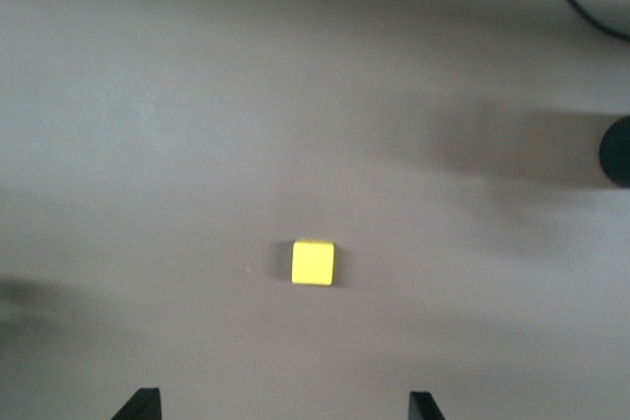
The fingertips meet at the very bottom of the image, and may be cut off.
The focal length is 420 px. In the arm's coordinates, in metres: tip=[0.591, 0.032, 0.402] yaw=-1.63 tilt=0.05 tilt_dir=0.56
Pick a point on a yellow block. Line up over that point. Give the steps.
Yellow block: at (312, 256)
Going straight down, the gripper lands at: (313, 274)
Gap right in the picture: about -0.001 m
Gap up in the picture: about 0.022 m
Picture right, in the arm's axes = (cos(yaw), sin(yaw)) = (cos(-1.63), sin(-1.63)) = (-0.059, -0.998)
Picture up, in the arm's axes = (-sin(yaw), cos(yaw)) = (0.998, -0.059)
Move = gap right * picture right + gap up * picture up = -0.001 * (-0.059, -0.998) + 0.022 * (0.998, -0.059) = (0.022, 0.000) m
New position = tip + move = (0.591, 0.032) + (0.022, 0.000) = (0.613, 0.032) m
Distance to move = sqrt(0.022^2 + 0.000^2) = 0.022 m
Lined up before moving (within 0.02 m)? 0.022 >= 0.02, so no
